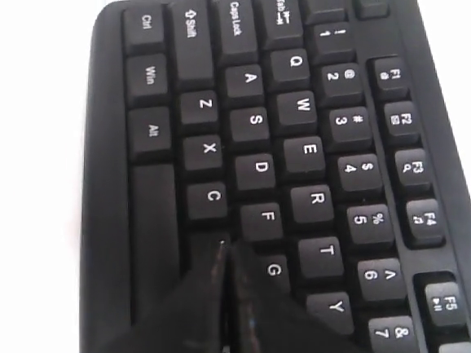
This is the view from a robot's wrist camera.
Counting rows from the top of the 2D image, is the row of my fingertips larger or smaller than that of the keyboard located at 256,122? Larger
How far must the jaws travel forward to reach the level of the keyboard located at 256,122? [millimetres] 53 mm
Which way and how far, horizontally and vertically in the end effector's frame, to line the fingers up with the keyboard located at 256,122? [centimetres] Right by 1.2 cm, up by 4.0 cm
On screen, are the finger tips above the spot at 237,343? Yes
